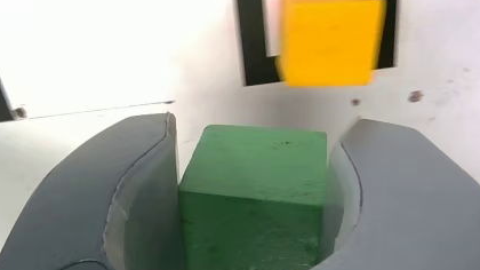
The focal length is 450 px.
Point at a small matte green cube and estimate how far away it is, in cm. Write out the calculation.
Pixel: (254, 181)
Opposite edges: (181, 205), (321, 213)
Apparent span = sqrt((321 - 181)**2 + (213 - 205)**2) = 140 px
Physical span ~ 3.7 cm
Depth = focal length * physical span / apparent span = 450 * 3.7 / 140 = 11.9 cm
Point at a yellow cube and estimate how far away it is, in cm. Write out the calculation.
Pixel: (330, 24)
Opposite edges: (281, 36), (381, 36)
Apparent span = 381 - 281 = 100 px
Physical span ~ 4.5 cm
Depth = focal length * physical span / apparent span = 450 * 4.5 / 100 = 20.2 cm
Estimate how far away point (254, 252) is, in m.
0.123
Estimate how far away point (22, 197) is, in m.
0.367
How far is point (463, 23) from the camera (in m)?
0.270
